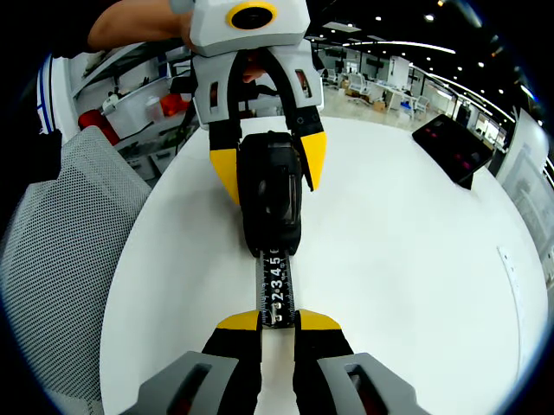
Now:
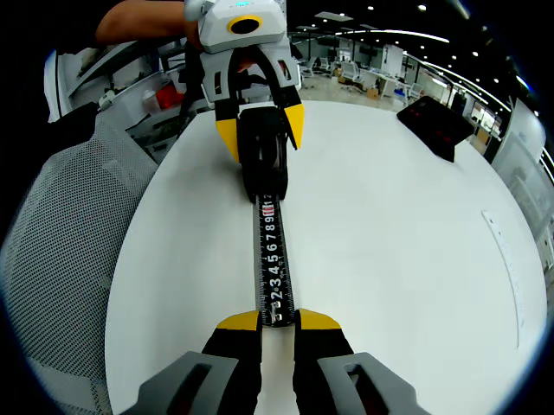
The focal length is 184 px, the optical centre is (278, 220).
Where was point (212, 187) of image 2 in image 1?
[209, 225]
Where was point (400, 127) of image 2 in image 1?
[416, 149]
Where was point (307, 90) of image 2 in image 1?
hidden
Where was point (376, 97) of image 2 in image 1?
[383, 110]
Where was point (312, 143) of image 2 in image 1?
[325, 171]
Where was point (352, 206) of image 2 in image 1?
[372, 257]
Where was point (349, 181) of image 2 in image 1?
[368, 223]
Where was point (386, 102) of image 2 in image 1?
[393, 115]
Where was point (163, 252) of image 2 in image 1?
[154, 302]
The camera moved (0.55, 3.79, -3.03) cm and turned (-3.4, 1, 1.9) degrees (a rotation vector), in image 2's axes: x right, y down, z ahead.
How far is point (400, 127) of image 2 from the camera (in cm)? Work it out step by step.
Match in image 1: (416, 149)
Lens distortion: too large to triangulate
Depth by eye ≈ 33.5 cm
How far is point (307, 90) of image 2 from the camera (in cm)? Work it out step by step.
Match in image 1: hidden, so can't triangulate
Depth by eye ≈ 287.3 cm
